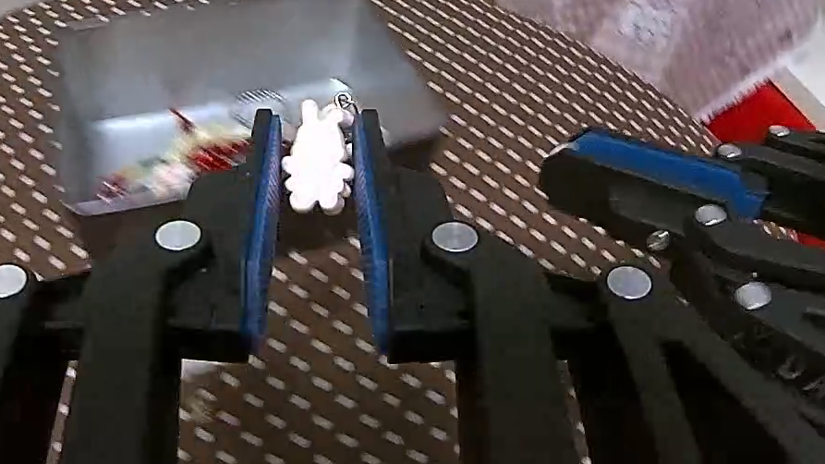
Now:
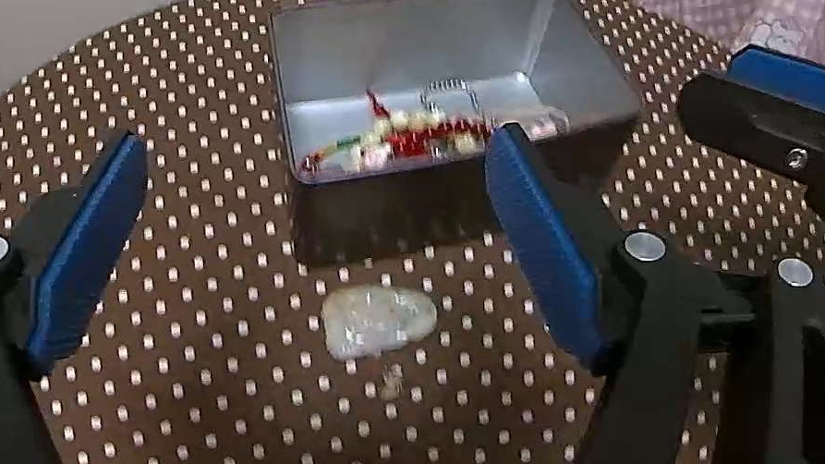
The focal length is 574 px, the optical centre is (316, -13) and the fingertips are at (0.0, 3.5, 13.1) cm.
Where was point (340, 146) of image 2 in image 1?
[143, 166]
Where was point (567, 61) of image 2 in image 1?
[381, 69]
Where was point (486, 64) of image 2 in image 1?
[301, 72]
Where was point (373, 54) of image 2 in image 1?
[179, 68]
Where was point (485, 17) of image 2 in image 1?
[298, 25]
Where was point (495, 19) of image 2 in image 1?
[309, 27]
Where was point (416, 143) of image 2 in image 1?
[221, 161]
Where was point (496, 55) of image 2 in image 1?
[312, 63]
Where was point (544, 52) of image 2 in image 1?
[358, 59]
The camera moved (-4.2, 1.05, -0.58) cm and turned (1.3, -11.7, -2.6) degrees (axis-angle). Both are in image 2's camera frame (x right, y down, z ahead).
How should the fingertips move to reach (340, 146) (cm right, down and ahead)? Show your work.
Match in image 1: (143, 166)
Lens distortion: too large to triangulate
Estimated depth: about 26.3 cm
Right of the camera: about 1.1 cm
Down from the camera: about 7.5 cm
Offset = (right, down, depth) - fingertips = (1.1, 7.5, 26.3) - (0.0, 3.5, 13.1) = (1.1, 4.0, 13.2) cm
Between the fingers? no
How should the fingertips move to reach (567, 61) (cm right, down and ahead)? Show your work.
Match in image 1: (381, 69)
Lens distortion: too large to triangulate
Estimated depth: about 25.3 cm
Right of the camera: about 12.0 cm
Down from the camera: about 3.5 cm
Offset = (right, down, depth) - fingertips = (12.0, 3.5, 25.3) - (0.0, 3.5, 13.1) = (12.0, 0.0, 12.2) cm
Between the fingers? no
